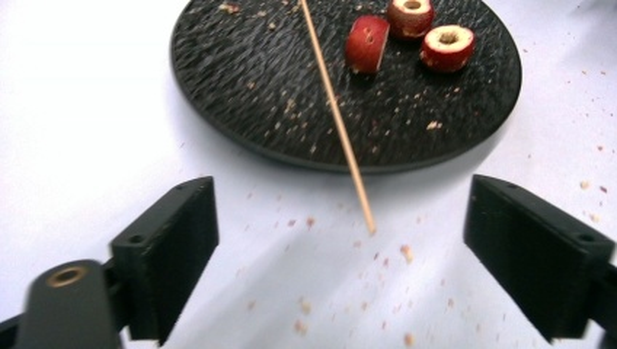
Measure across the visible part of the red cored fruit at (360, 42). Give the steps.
True span: about 2.1 cm
Endpoints: (347, 39), (383, 49)
Span in the image = sqrt((383 - 347)^2 + (49 - 39)^2) = 37 px
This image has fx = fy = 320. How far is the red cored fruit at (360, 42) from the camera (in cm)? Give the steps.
Distance = focal length * true span / span in the image = 320 * 2.1 / 37 = 18.2 cm
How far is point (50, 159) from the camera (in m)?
0.165
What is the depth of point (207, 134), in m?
0.176
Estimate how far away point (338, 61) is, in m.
0.198
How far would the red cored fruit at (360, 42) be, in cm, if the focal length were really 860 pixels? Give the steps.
Distance = focal length * true span / span in the image = 860 * 2.1 / 37 = 48.8 cm
